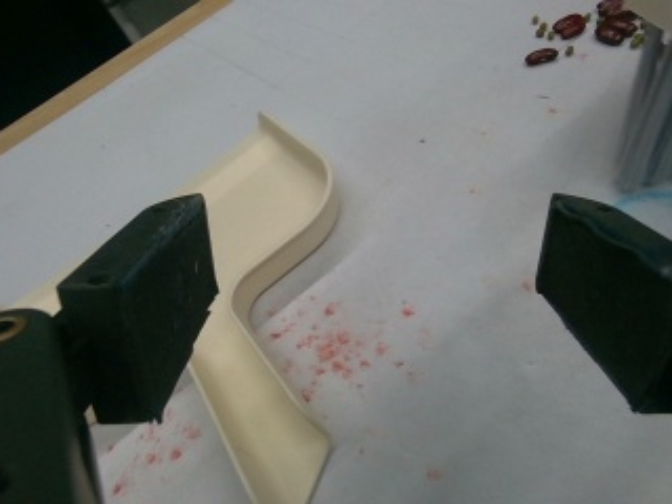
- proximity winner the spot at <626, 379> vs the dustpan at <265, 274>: the spot at <626, 379>
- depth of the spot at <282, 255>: 196 mm
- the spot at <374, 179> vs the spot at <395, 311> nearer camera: the spot at <395, 311>
